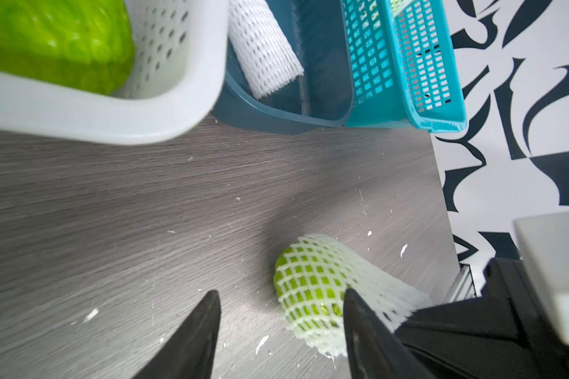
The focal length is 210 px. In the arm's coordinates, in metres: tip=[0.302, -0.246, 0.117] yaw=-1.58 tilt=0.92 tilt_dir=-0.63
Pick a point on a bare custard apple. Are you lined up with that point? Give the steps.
Bare custard apple: at (51, 43)
Where the gripper would land if lowered straight down: (203, 273)
Gap right in the image ≈ -0.094 m
Gap up in the image ≈ 0.100 m
Image right, in the arm's axes = (cos(yaw), sin(yaw)) = (cos(-1.58), sin(-1.58)) = (-0.009, -1.000)
Image up, in the arm's axes = (-sin(yaw), cos(yaw)) = (1.000, -0.009)
Move = gap right × image right + gap up × image up = -0.094 × (-0.009, -1.000) + 0.100 × (1.000, -0.009) = (0.101, 0.093) m
Goal = tip + move = (0.302, -0.246) + (0.101, 0.093) = (0.403, -0.153) m
Distance to move = √(0.101² + 0.093²) = 0.137 m
Lined up (within 0.02 m)? 0.137 ≥ 0.02, so no
